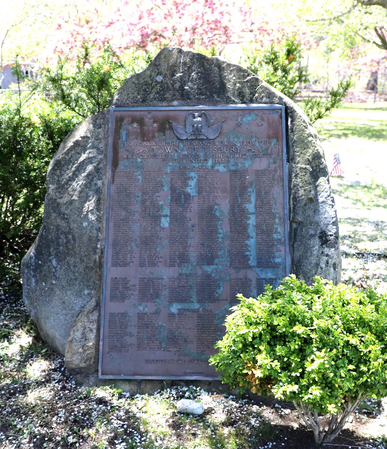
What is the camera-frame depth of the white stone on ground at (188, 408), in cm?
398.6
